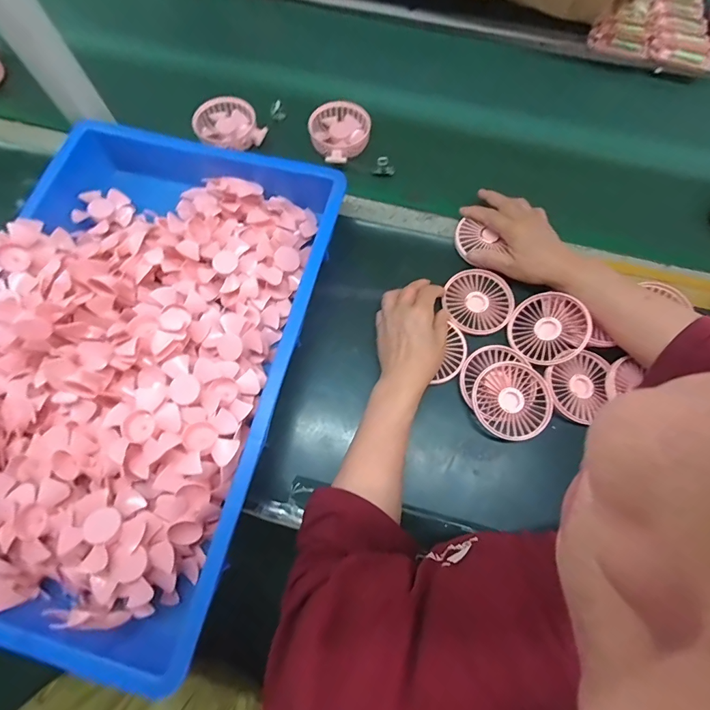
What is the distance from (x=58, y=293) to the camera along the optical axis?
43.4 cm

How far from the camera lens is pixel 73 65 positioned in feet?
1.539

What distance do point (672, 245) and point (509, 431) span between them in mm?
436

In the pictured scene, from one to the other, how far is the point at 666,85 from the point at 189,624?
995 millimetres

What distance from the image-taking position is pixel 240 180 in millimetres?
501

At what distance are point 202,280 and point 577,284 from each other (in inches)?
17.75

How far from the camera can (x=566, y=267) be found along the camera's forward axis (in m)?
0.465

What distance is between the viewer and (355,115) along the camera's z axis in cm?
59.2

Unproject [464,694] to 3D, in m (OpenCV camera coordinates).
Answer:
(0.044, 0.136, 0.156)

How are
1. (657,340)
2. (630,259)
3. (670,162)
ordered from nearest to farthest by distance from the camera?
(657,340)
(630,259)
(670,162)

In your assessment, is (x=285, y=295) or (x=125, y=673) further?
(x=285, y=295)

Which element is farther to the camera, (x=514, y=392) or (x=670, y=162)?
(x=670, y=162)

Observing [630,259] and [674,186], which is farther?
[674,186]

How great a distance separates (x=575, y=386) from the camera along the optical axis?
46.1cm

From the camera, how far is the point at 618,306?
1.449 ft

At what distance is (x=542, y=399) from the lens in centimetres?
45.2

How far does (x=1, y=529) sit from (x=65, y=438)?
3.89 inches

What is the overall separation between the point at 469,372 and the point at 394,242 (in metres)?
0.200

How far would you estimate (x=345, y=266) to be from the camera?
1.712 ft

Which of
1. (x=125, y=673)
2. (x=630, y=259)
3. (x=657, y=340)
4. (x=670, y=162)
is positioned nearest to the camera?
(x=125, y=673)

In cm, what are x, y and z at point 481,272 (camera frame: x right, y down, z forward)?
(16.5, -10.8, 50.7)

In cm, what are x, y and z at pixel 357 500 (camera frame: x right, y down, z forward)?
(0.2, 14.0, 37.3)

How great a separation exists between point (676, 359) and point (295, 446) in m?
0.425
